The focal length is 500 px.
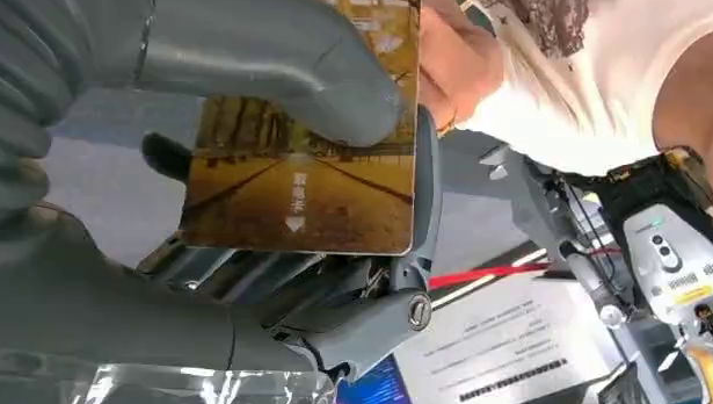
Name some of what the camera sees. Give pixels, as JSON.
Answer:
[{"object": "card", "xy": [297, 136]}]

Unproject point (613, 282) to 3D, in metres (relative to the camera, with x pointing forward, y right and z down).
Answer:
(1.743, 0.925, 0.290)

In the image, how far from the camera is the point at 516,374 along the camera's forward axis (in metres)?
6.630

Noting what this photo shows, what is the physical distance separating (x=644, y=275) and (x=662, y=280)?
0.057m

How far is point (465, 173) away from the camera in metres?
3.545

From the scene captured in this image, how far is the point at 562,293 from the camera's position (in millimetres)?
6427

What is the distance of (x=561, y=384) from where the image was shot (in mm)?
6311

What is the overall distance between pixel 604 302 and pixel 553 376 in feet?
17.440

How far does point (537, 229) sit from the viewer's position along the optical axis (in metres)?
3.195

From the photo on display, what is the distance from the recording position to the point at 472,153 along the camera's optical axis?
3285mm

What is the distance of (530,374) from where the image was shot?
653.3 cm

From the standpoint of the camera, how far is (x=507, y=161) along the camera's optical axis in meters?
3.412

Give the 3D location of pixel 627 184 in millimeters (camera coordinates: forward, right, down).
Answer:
(1695, 952, -63)
